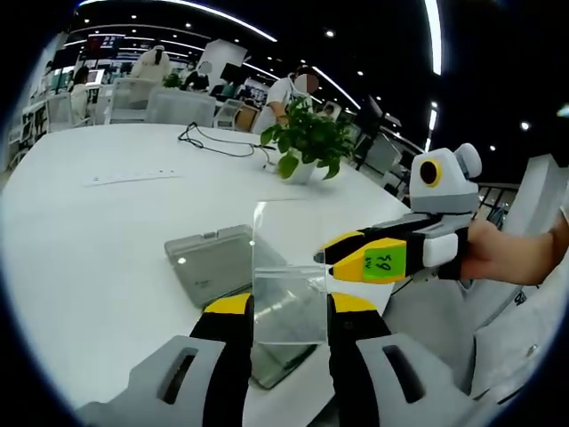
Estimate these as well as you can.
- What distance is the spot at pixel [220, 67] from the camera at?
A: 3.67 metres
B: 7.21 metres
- A
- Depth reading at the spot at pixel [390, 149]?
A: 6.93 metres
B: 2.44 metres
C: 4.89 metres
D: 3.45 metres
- C
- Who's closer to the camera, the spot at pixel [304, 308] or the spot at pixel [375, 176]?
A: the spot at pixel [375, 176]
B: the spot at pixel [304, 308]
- B
